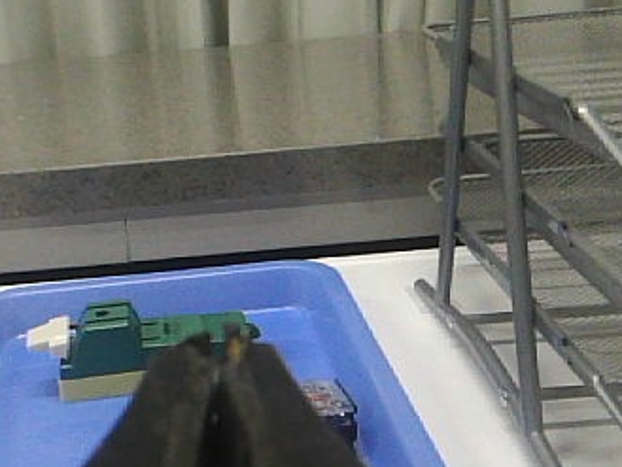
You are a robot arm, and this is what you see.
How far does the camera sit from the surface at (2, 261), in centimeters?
73.3 cm.

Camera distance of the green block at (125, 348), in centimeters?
54.7 cm.

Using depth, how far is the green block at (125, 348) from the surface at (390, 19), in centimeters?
84.5 cm.

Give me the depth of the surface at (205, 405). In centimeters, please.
10.5 cm.

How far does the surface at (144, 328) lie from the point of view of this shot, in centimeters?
56.9 cm.

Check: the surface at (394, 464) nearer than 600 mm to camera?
Yep.

